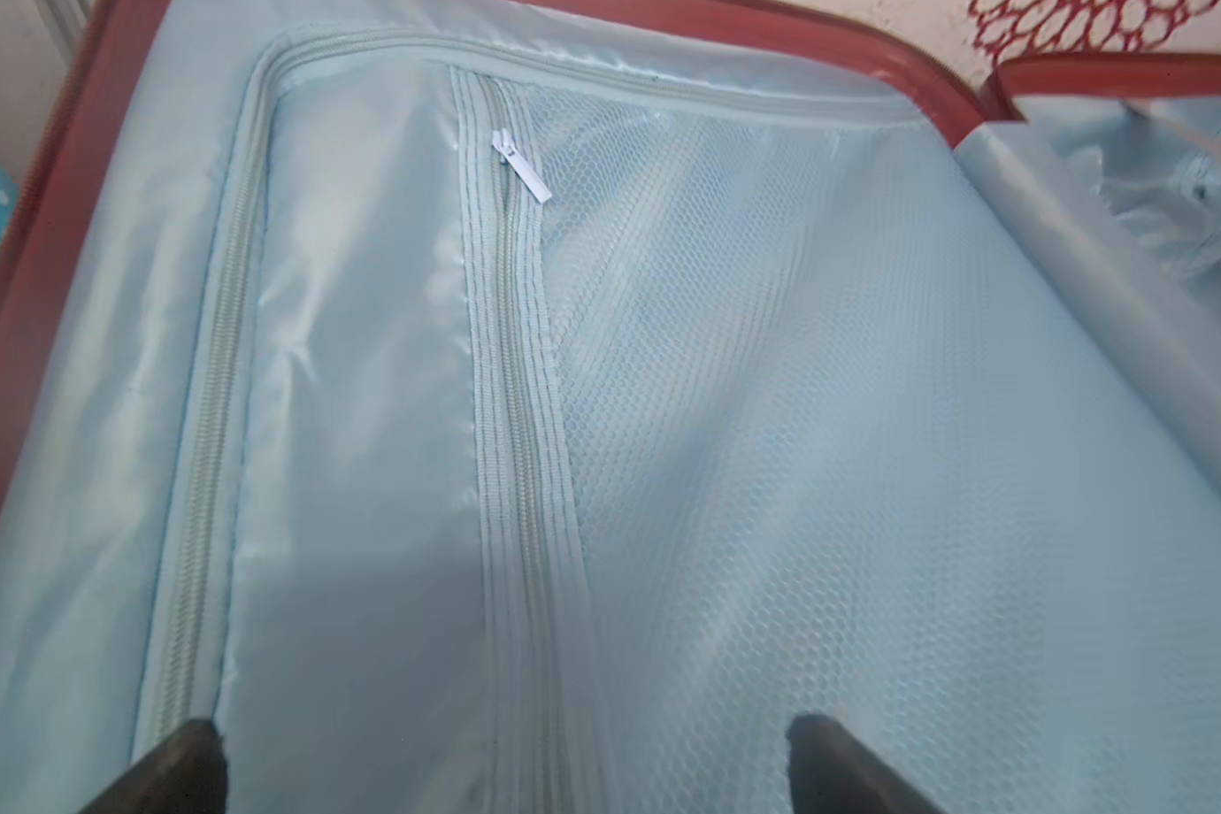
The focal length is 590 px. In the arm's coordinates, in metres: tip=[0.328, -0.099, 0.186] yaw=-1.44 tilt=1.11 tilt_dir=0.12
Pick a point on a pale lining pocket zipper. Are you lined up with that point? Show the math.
Pale lining pocket zipper: at (523, 180)
Where the gripper would land if lowered vertically: (517, 793)
Error right in the picture ~ 0.001 m
Error up in the picture ~ 0.173 m
Picture right, in the arm's axes = (cos(yaw), sin(yaw)) = (cos(-1.44), sin(-1.44)) = (0.130, -0.991)
Picture up, in the arm's axes = (-sin(yaw), cos(yaw)) = (0.991, 0.130)
Move = error right * picture right + error up * picture up = 0.001 * (0.130, -0.991) + 0.173 * (0.991, 0.130) = (0.172, 0.021) m
Goal = tip + move = (0.328, -0.099) + (0.172, 0.021) = (0.500, -0.078) m
Distance to move = sqrt(0.172**2 + 0.021**2) = 0.173 m
Lined up (within 0.02 m)? 0.173 >= 0.02, so no
